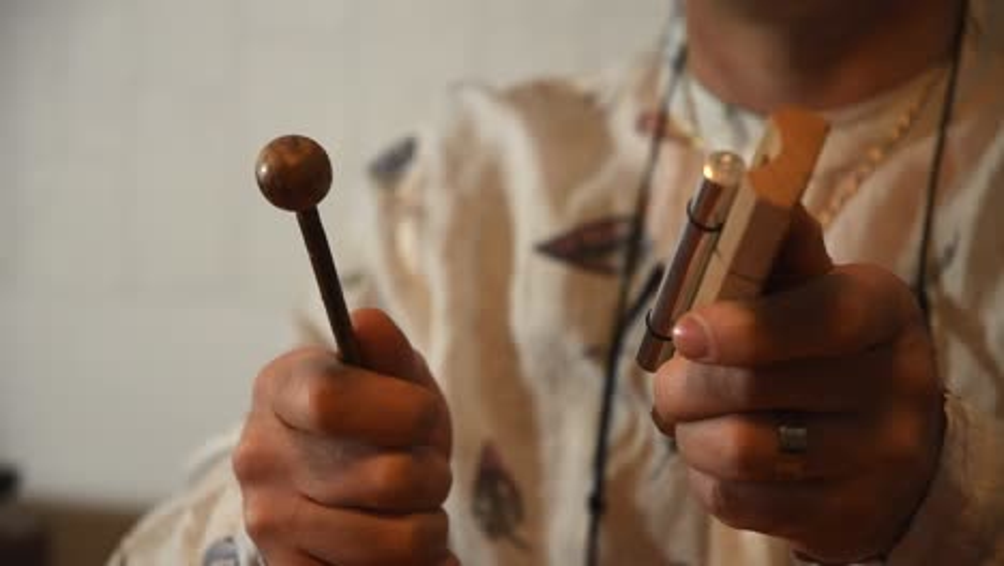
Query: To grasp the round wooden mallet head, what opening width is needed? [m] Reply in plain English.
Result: Somewhere near 0.024 m.
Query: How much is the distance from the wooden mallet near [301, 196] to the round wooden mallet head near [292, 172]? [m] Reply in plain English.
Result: Close to 0.009 m.
